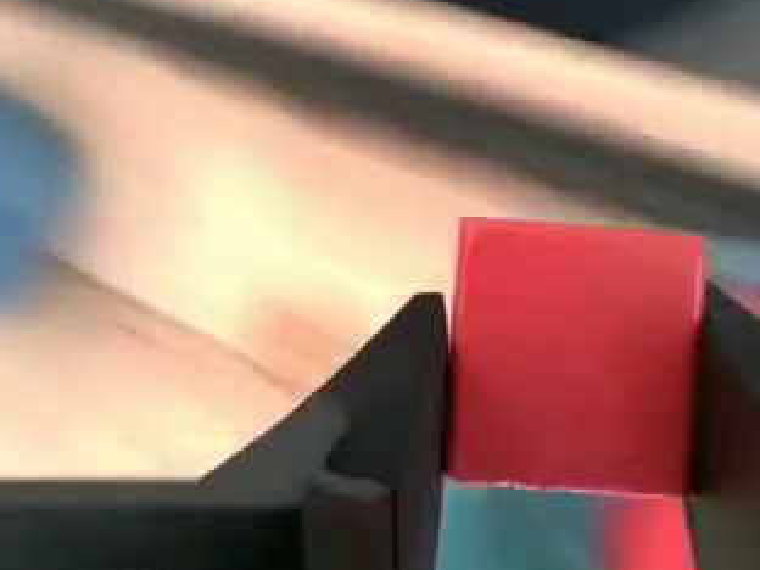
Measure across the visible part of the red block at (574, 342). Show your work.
Actual size ≈ 3.1 cm
Edge pixels: (562, 487), (585, 225)
Size in the image = √((585 - 562)² + (487 - 225)²) = 263 px
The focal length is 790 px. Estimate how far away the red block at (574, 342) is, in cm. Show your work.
Distance from the camera = focal length × actual size / size in the image = 790 × 3.1 / 263 = 9.3 cm
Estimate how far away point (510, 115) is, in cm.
26.5
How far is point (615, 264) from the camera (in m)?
0.095
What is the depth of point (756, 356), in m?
0.081
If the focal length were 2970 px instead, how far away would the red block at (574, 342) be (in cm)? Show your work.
Distance from the camera = focal length × actual size / size in the image = 2970 × 3.1 / 263 = 35.0 cm
